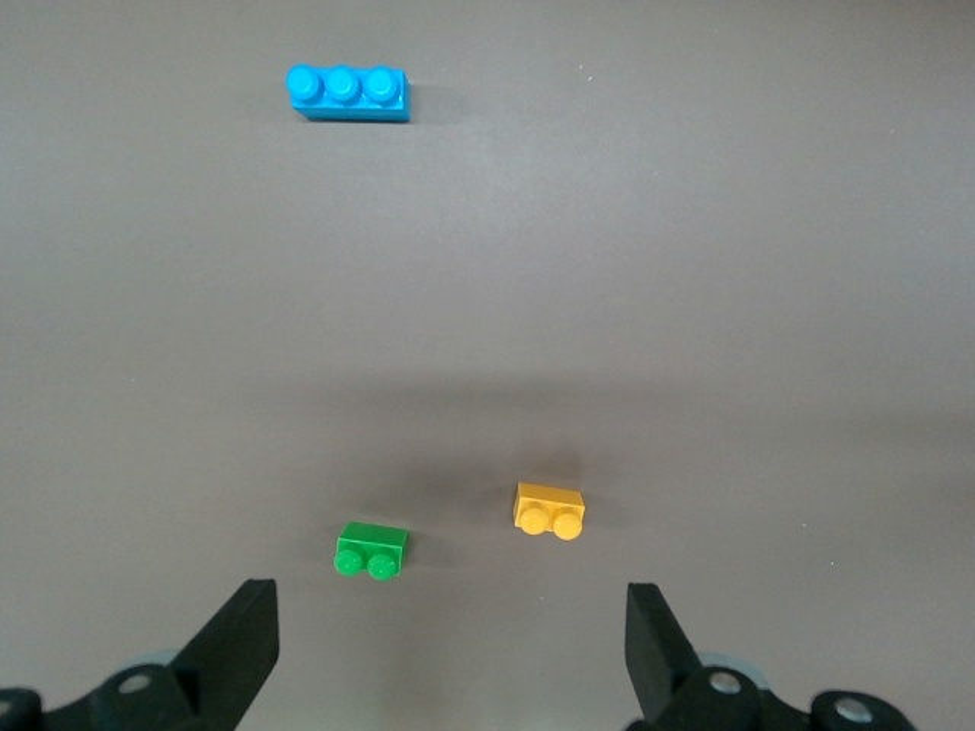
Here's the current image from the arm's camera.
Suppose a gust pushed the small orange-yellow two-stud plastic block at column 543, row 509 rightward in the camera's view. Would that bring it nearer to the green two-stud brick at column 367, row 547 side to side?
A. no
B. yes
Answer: A.
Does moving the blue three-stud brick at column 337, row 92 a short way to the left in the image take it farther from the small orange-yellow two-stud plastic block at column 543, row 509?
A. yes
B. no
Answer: A.
